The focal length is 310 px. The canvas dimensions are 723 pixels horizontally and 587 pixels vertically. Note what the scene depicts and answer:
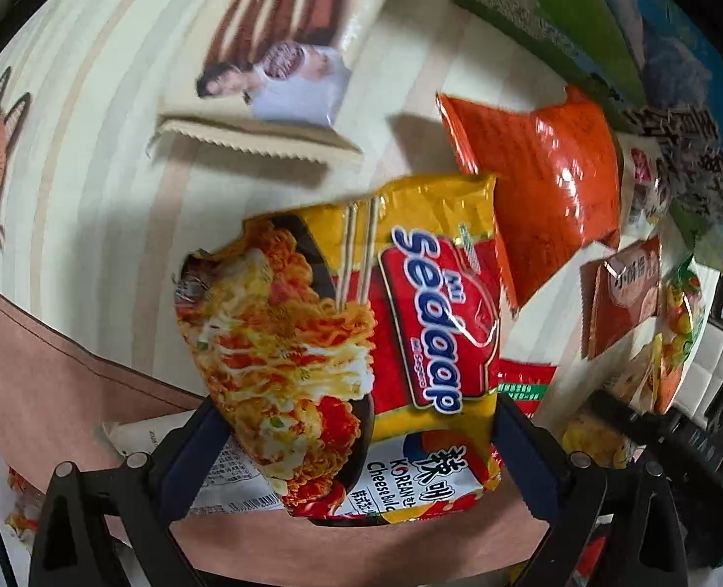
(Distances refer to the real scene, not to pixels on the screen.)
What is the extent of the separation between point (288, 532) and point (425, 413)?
11.3 cm

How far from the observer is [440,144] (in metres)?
0.083

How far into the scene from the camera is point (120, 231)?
0.232 ft

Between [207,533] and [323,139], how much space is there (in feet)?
0.621

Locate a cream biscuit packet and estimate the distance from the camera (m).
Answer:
[281,57], 0.066 m

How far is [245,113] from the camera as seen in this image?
70mm

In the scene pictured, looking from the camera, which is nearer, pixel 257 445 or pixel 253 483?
pixel 257 445

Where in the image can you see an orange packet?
[545, 181]

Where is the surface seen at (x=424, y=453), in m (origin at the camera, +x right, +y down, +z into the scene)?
(0.019, 0.047, 0.079)

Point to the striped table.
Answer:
[82, 166]

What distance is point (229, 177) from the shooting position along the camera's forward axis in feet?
0.244

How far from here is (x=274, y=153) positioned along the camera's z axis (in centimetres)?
7.5

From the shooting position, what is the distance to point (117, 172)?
0.066 meters

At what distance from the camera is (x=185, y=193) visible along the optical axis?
0.073 meters

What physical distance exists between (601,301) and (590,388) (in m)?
0.054

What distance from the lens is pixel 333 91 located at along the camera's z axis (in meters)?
0.073

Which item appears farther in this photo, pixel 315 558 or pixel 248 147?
pixel 315 558

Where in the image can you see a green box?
[545, 22]

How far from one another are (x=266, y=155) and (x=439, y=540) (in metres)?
0.222

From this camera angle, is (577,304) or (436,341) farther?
(577,304)

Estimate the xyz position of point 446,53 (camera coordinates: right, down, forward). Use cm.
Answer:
(2.8, -7.8, 7.4)
